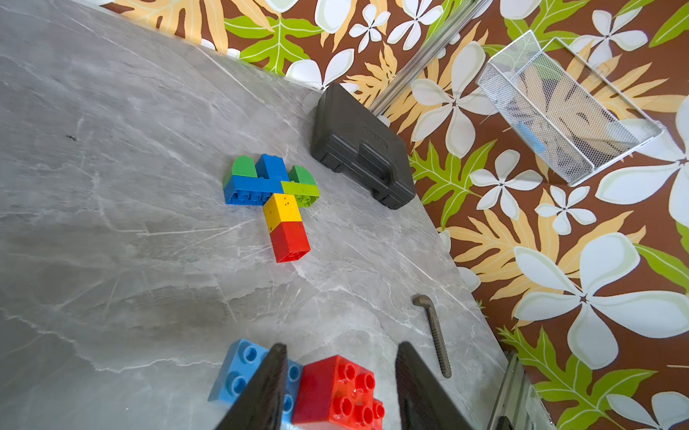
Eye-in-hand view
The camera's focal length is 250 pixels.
1. How far away from the viewer does pixel x=346, y=362 sit (inches)? Answer in JSON.
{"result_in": 6.1}
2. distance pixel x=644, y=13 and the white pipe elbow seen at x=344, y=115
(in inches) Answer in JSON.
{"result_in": null}
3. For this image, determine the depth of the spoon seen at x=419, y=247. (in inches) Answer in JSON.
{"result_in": null}
4. Where in the image can you see a light-blue brick? Answer in JSON.
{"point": [239, 367]}
